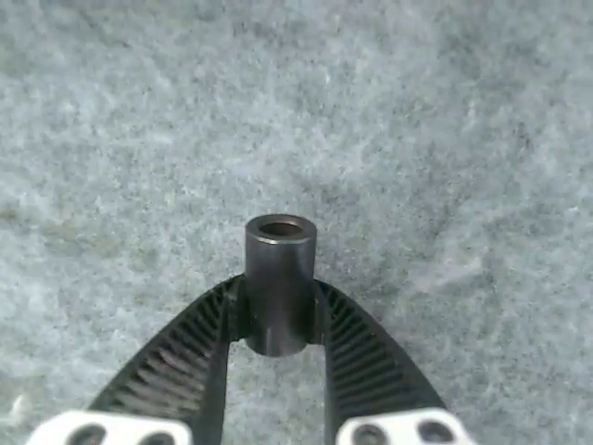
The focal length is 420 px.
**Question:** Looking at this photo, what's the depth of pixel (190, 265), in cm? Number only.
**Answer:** 13.7

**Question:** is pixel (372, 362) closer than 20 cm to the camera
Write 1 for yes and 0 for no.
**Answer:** 1

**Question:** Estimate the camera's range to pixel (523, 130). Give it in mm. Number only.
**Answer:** 140

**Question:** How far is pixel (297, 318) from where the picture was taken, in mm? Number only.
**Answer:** 116

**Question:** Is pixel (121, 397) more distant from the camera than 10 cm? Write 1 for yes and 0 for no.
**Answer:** 0

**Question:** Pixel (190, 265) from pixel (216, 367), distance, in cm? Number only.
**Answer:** 5.0

